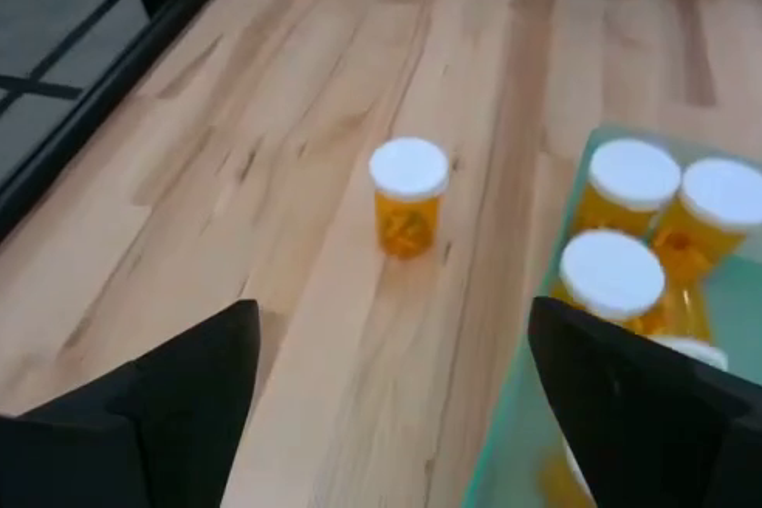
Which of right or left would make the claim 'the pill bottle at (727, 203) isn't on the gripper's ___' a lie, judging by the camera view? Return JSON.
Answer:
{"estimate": "right"}
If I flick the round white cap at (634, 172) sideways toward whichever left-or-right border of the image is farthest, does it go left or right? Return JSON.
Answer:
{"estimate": "left"}
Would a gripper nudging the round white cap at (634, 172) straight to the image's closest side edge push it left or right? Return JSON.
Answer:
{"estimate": "right"}
